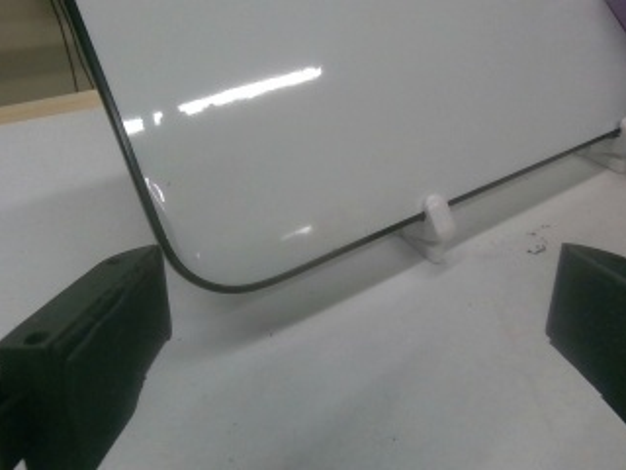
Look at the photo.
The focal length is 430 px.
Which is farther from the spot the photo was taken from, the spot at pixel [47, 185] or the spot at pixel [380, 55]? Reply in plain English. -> I'd go with the spot at pixel [47, 185].
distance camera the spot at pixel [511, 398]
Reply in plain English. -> It's roughly 0.165 meters from the lens.
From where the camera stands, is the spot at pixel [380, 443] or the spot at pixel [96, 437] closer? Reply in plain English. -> Going with the spot at pixel [96, 437].
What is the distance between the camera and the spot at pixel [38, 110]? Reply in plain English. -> I'd say 0.373 meters.
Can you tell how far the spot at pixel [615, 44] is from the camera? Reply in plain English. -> About 0.275 meters from the camera.
